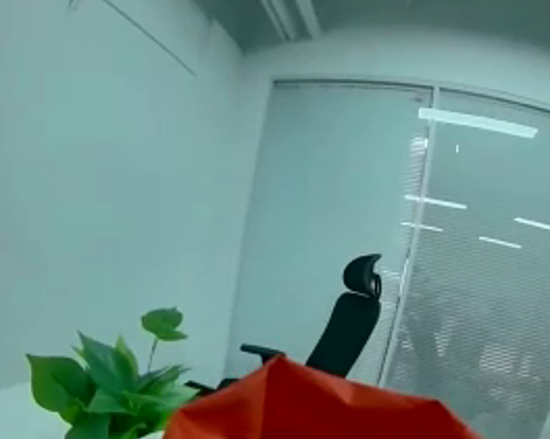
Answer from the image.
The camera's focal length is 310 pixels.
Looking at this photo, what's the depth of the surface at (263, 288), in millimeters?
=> The surface at (263, 288) is at a depth of 2100 mm.
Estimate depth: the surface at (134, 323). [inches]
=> The distance between the lens and the surface at (134, 323) is 62.6 in.
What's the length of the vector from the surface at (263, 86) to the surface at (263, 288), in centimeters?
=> The surface at (263, 86) and the surface at (263, 288) sit about 147.6 cm from each other.
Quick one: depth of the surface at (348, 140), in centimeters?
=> The surface at (348, 140) has a depth from the camera of 210.8 cm.
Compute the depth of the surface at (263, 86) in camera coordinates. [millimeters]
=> Measured from the camera, the surface at (263, 86) is 2388 mm away.
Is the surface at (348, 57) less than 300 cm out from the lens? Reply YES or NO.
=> YES
